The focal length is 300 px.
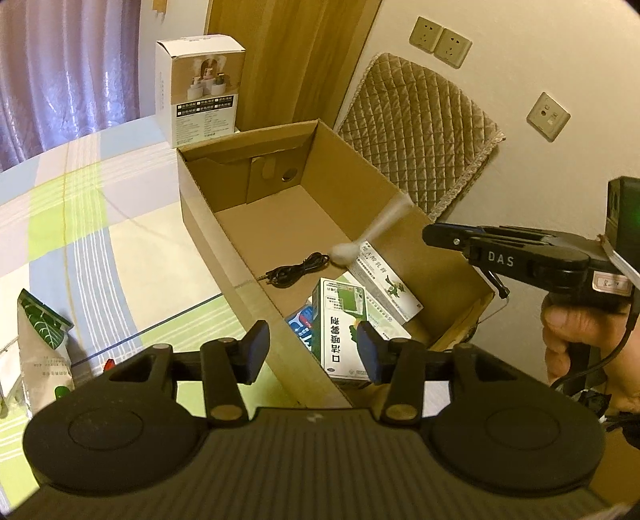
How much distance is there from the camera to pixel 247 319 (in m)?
0.298

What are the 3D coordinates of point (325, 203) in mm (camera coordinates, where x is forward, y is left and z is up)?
(473, -17, 82)

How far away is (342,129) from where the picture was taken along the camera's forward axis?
86.1 centimetres

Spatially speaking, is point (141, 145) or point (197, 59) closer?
point (197, 59)

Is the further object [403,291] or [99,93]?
[99,93]

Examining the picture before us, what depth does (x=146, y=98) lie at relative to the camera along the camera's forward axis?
997 mm

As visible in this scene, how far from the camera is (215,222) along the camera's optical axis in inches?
10.03

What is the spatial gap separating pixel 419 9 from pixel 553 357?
85.2cm

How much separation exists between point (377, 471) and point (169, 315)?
1.087 ft

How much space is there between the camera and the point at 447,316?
35.5 centimetres

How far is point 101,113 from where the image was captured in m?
1.045

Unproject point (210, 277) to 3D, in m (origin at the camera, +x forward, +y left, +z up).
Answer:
(0.362, 0.132, -0.028)

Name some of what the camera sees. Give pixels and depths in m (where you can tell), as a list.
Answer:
- black cable (296, 270)
- table (100, 200): 0.377 m

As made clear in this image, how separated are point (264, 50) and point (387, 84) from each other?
339mm

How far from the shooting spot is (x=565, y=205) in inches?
20.58

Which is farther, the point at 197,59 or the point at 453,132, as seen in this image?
the point at 453,132

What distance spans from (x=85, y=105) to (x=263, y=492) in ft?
5.206

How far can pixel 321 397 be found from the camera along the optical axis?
221 mm
